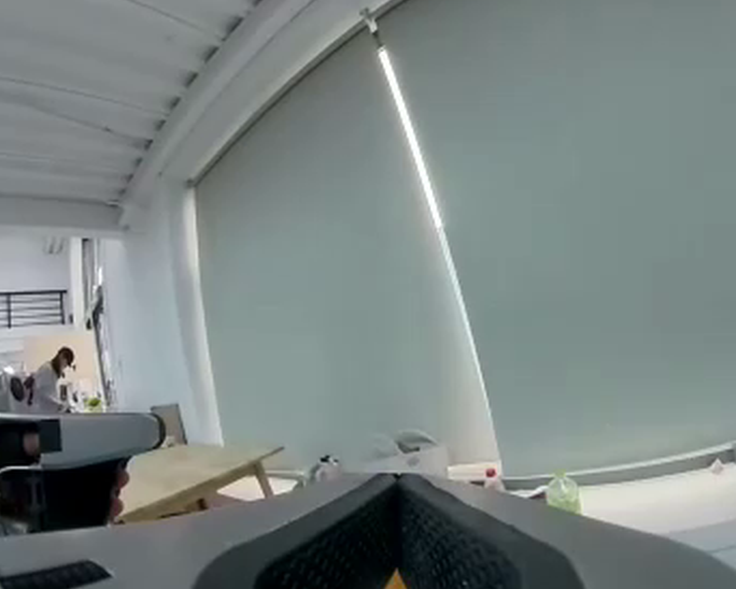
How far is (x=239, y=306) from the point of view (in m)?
1.917

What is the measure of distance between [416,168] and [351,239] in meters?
0.409

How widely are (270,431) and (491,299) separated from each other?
1470 millimetres

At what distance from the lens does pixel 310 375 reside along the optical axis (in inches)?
62.42

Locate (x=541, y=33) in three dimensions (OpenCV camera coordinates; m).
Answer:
(0.588, -0.942, 0.897)

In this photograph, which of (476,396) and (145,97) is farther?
(145,97)

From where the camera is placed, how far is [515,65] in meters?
0.961

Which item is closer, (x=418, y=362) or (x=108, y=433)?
(x=108, y=433)

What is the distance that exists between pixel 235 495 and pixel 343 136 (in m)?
2.063

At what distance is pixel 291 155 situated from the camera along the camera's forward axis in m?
1.656

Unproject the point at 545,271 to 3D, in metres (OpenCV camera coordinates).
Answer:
(0.551, -0.076, 0.931)

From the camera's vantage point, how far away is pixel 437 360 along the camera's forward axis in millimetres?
1211

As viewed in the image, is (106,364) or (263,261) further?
(106,364)

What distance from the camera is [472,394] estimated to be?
3.735ft

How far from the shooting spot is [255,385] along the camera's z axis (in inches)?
72.74

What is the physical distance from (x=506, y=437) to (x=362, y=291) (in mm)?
816

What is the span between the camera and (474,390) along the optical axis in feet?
3.717

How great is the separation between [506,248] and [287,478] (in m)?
1.717

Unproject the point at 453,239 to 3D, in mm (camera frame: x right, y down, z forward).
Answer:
(297, -196, 1116)

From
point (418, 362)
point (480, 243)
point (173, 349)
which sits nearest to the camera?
point (480, 243)

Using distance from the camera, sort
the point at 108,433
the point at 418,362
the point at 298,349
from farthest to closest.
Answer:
the point at 298,349
the point at 418,362
the point at 108,433

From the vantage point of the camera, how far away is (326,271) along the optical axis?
1515 mm

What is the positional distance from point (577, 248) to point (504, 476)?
0.815 metres
